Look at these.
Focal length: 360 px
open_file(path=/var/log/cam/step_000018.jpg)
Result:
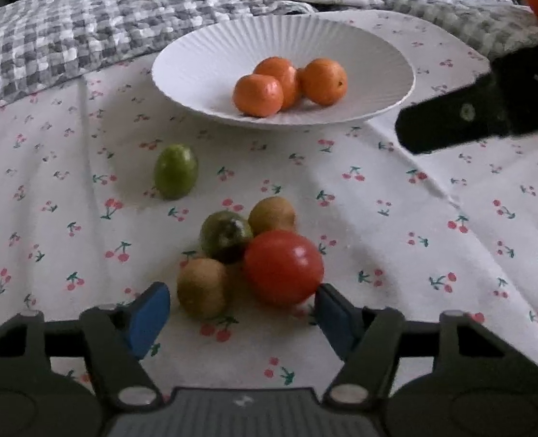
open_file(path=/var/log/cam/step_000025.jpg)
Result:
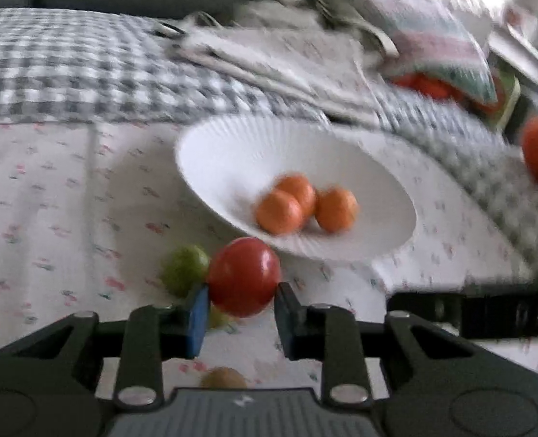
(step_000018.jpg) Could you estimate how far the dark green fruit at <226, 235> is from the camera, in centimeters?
~17.1 cm

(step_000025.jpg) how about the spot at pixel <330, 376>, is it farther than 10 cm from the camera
no

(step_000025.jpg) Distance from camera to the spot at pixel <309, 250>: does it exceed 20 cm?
yes

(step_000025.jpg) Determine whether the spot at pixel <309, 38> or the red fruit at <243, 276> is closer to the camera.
the red fruit at <243, 276>

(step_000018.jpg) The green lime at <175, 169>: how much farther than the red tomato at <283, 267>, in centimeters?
~5.3 cm

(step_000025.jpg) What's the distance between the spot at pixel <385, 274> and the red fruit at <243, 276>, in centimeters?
~18.2 cm

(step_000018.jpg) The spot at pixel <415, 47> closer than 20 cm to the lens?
no

